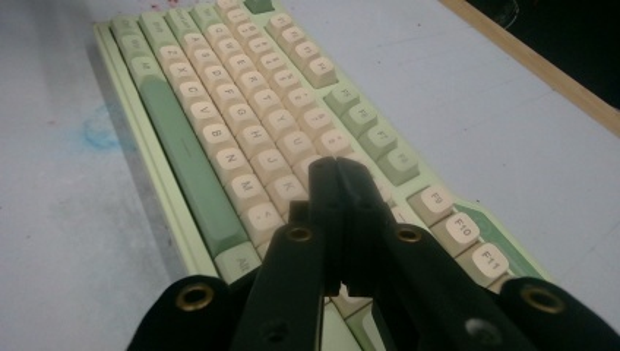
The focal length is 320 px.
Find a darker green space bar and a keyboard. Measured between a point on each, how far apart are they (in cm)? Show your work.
Darker green space bar: at (222, 231), depth ≈ 14.4 cm
Keyboard: at (244, 106), depth ≈ 18.9 cm
Offset in the image plane ≈ 6.7 cm
Depth offset = 18.9 − 14.4 = 4.5 cm
Straight-line distance = √(offset in the image plane² + depth offset²) = √(6.7² + 4.5²) = 8.1 cm
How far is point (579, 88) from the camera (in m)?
0.38
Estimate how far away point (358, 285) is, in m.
0.08
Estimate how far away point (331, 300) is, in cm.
12.5
